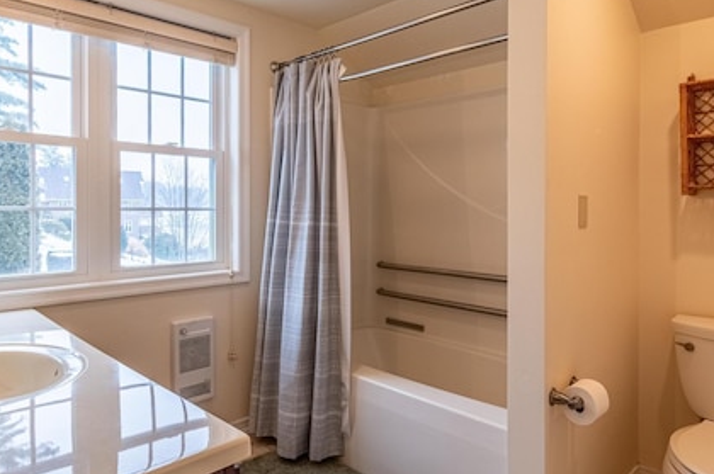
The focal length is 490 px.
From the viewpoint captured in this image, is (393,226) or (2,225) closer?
(2,225)

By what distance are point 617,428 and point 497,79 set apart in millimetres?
1771

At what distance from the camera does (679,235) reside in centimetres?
208

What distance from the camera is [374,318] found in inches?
128

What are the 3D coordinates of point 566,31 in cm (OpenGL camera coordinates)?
(68, 67, -158)

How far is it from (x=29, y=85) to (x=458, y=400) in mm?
2161

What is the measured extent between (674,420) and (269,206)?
6.94 feet

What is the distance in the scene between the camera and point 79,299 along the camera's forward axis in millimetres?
2091

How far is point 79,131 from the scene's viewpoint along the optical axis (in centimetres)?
214

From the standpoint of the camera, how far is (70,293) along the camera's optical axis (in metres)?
2.06

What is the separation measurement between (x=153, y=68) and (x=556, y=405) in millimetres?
2253

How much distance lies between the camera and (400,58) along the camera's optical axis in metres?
2.89

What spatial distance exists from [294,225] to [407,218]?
95 cm

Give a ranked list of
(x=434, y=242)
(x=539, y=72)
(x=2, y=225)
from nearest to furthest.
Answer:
(x=539, y=72), (x=2, y=225), (x=434, y=242)

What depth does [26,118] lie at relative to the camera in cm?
202

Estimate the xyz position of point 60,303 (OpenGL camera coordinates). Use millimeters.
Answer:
(-1223, -272, -2046)

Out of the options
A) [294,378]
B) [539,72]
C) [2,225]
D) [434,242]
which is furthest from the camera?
[434,242]

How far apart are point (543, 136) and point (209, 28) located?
1773 mm

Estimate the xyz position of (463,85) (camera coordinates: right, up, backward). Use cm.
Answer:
(61, 87, -279)

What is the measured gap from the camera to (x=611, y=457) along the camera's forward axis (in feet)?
6.54

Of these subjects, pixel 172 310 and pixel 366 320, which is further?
pixel 366 320

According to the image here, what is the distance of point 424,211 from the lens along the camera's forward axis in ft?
9.94
